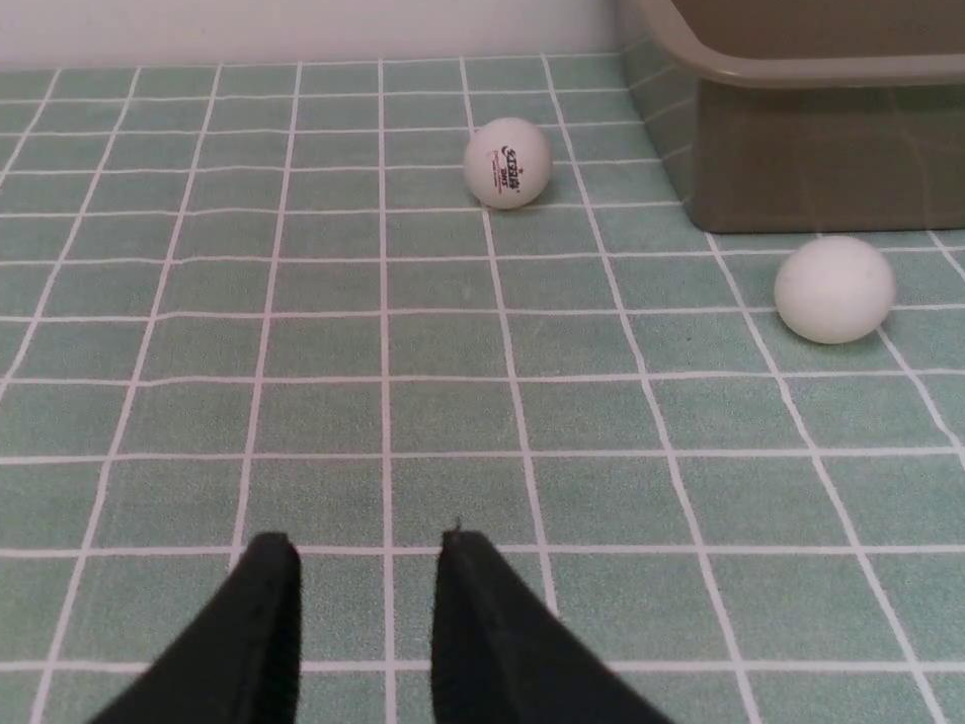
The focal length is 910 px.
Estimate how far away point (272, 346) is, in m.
0.360
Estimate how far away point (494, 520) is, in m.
0.294
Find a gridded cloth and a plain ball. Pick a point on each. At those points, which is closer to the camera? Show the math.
Gridded cloth: pixel (127, 312), depth ≈ 38.0 cm
Plain ball: pixel (833, 290), depth ≈ 33.0 cm
Depths: 33.0 < 38.0
Closer: plain ball
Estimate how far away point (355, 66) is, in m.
0.545
